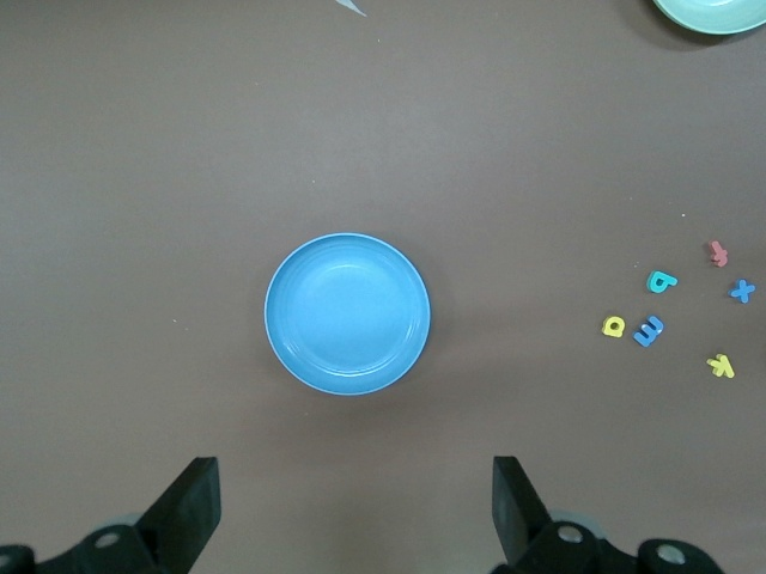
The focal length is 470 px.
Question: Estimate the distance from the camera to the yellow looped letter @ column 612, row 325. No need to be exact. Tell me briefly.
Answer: About 23 inches from the camera.

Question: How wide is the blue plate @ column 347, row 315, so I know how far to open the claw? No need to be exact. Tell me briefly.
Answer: Somewhere near 8 inches.

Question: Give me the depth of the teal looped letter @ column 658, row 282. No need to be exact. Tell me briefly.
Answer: About 23 inches from the camera.

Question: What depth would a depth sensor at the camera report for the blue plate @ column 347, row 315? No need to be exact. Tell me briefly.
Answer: Depth: 23 inches.

